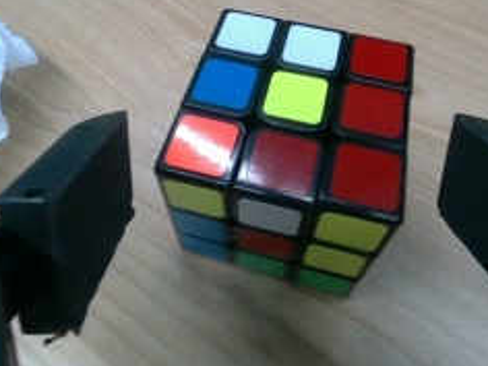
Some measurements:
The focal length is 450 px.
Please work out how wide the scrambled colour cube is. 1.9 inches
